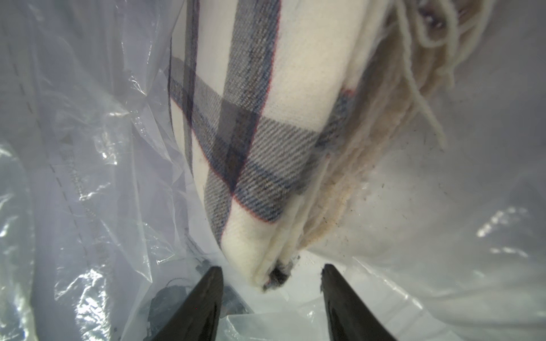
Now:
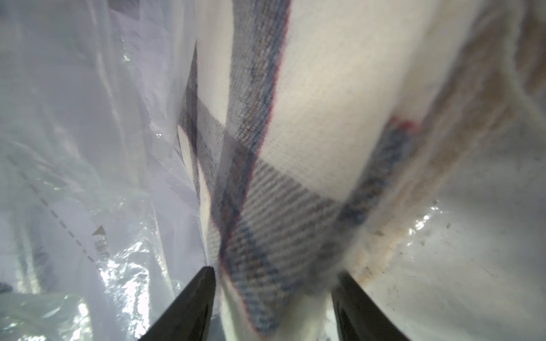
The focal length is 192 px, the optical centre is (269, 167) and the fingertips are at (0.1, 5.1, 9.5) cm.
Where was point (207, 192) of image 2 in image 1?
[202, 155]
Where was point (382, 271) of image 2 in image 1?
[335, 223]
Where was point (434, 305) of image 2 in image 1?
[371, 248]
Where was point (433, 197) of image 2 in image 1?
[372, 162]
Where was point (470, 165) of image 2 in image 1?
[396, 139]
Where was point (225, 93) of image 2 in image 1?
[224, 70]
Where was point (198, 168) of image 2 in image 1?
[191, 138]
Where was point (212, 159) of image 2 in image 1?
[209, 126]
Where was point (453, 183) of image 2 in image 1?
[386, 154]
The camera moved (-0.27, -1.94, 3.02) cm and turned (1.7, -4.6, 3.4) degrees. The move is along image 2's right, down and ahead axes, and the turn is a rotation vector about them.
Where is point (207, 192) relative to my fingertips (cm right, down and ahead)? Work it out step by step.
In image 1: (202, 155)
Lens distortion: small
Corrected for the turn = (202, 155) rotated by (-1.7, 4.6, -3.4) degrees = (219, 164)
Disparity in y = 164 - 192 = -28 px
Pixels from centre = 164 - 167 = -3 px
Depth = (focal length · move down - pixels from centre · move ahead) / disparity = (192 · (-1.94) - (-3) · 3.02) / (-28) = (-372.48 - (-9.06)) / (-28) = -363.42 / (-28) = 13.0 cm
Right of the camera = (x - centre x) · depth / focal length = (207 - 269) · 13.0 / 192 = -4.2 cm
Down from the camera = (y - centre y) · depth / focal length = (192 - 167) · 13.0 / 192 = 1.7 cm
Offset = (right, down, depth) - fingertips = (-4.2, 1.7, 13.0) - (0.1, 5.1, 9.5) = (-4.3, -3.4, 3.5) cm
If I closed now, would that point be between the fingertips? no
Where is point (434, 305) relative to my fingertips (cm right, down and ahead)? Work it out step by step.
In image 1: (371, 248)
Lens distortion: small
Corrected for the turn = (371, 248) rotated by (-1.7, 4.6, -3.4) degrees = (398, 252)
Disparity in y = 252 - 305 = -53 px
Pixels from centre = 252 - 167 = 85 px
Depth = (focal length · move down - pixels from centre · move ahead) / disparity = (192 · (-1.94) - 85 · 3.02) / (-53) = (-372.48 - 256.7) / (-53) = -629.18 / (-53) = 11.9 cm
Right of the camera ≈ 10.3 cm
Down from the camera ≈ 8.0 cm
Offset = (right, down, depth) - fingertips = (10.3, 8.0, 11.9) - (0.1, 5.1, 9.5) = (10.2, 2.9, 2.4) cm
If I closed now, would that point be between the fingertips? no
